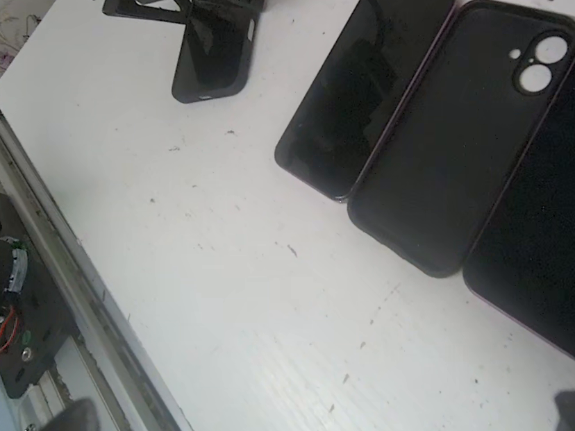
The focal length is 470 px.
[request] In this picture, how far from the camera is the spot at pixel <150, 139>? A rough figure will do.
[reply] 40 cm
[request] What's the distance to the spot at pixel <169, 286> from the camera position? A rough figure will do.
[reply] 35 cm
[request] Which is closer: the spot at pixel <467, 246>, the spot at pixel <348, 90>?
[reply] the spot at pixel <467, 246>
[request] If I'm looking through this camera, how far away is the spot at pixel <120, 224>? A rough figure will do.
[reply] 39 cm
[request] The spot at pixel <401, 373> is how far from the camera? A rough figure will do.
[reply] 25 cm
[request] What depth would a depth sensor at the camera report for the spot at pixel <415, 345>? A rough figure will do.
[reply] 24 cm
